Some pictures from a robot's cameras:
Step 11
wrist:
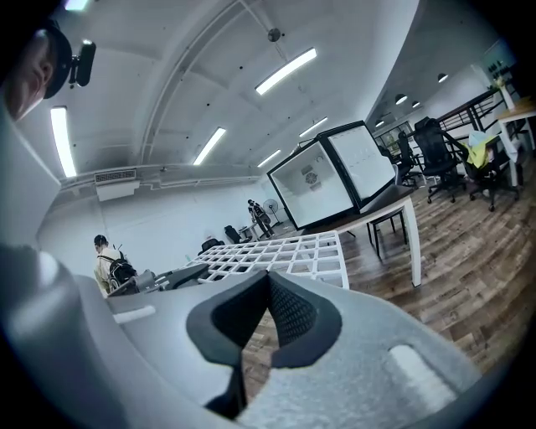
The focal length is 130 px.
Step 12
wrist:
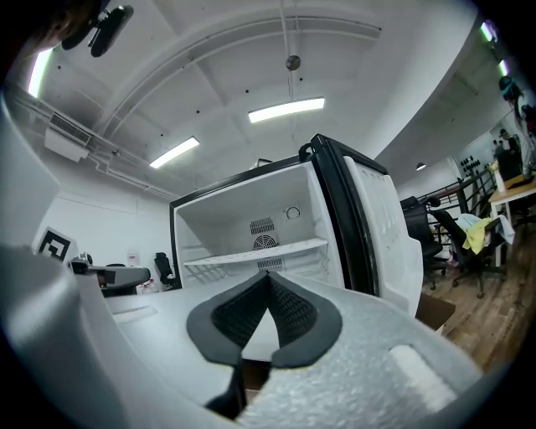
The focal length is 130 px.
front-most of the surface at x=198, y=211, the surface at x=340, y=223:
surface at x=340, y=223
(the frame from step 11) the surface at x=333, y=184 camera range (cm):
81
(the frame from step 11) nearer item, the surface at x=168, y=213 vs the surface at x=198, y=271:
surface at x=198, y=271
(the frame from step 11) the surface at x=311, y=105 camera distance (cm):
363
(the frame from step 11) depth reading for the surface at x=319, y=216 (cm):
73
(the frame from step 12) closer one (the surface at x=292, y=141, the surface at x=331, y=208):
surface at x=331, y=208
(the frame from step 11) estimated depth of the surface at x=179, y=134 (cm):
244
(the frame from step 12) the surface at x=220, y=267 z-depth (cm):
41
